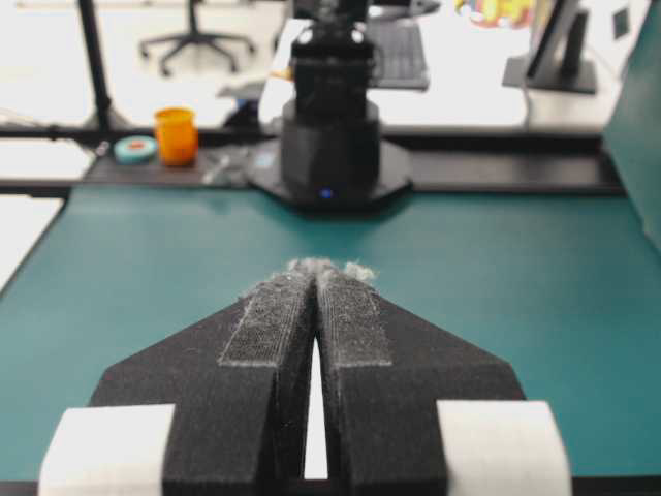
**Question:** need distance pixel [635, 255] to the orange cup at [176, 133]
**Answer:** 61.6 cm

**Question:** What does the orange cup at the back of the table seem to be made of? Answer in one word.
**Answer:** Plastic

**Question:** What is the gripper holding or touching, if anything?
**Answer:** No clear object, just pale fuzz at the tips

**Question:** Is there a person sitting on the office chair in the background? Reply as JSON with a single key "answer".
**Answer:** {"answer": "no"}

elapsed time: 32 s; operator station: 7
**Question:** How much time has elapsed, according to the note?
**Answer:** The elapsed time is 32 seconds.

